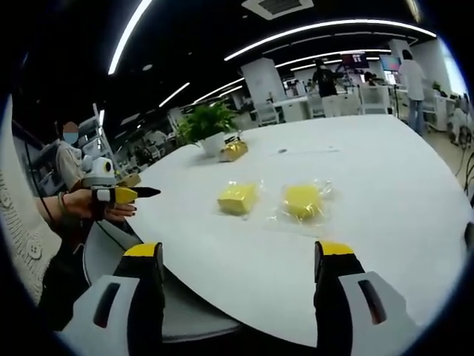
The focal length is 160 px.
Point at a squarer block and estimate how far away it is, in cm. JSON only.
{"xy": [237, 198], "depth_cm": 37.9}
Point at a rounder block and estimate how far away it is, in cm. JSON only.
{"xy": [302, 201], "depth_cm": 29.6}
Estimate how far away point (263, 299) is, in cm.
17.8
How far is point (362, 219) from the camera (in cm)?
22.3
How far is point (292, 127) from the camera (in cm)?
99.0
